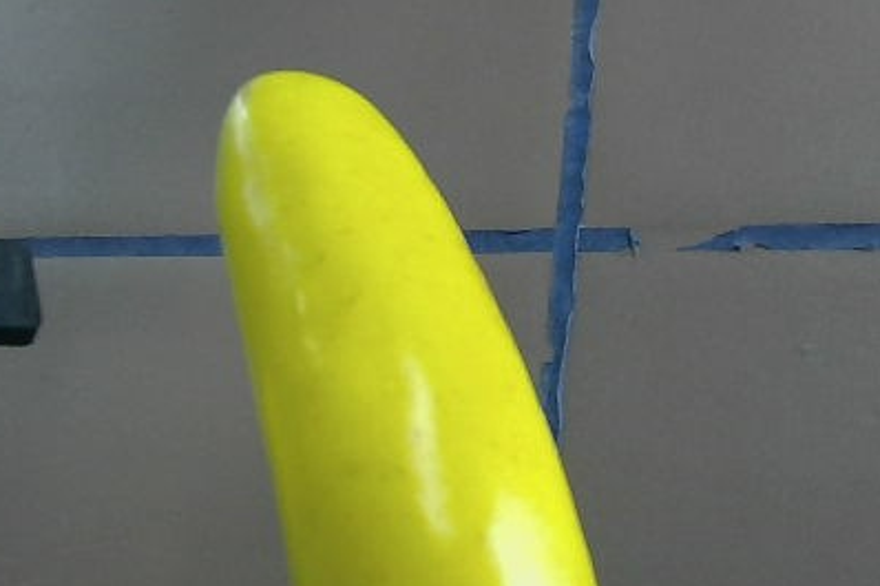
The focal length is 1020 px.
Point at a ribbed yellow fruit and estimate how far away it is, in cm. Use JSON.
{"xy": [438, 558], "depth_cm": 10.9}
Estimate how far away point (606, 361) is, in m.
0.353
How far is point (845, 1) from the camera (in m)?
0.375
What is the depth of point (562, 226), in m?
0.378
